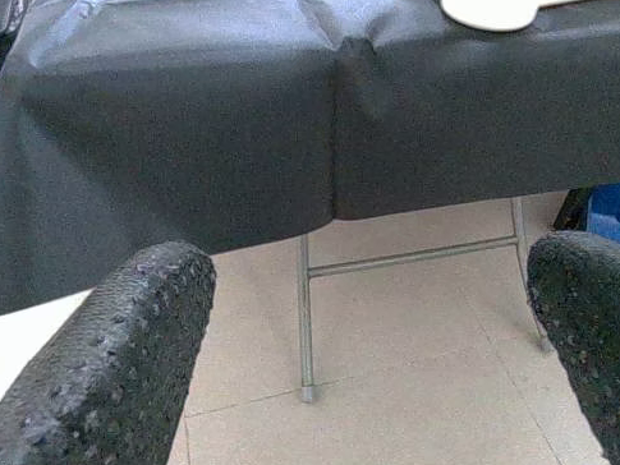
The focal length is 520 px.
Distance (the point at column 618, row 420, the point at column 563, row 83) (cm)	24.6
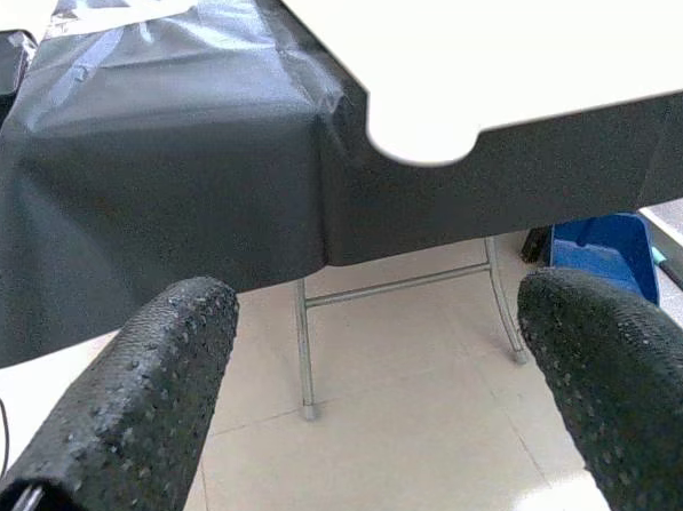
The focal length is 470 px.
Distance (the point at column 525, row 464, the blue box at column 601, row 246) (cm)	63.5
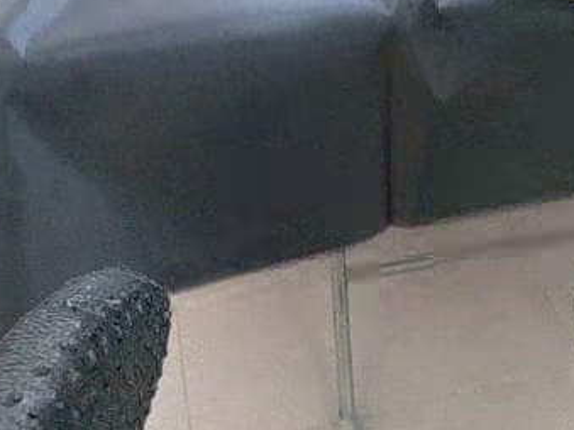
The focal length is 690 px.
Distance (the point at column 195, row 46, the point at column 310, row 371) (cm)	73.5
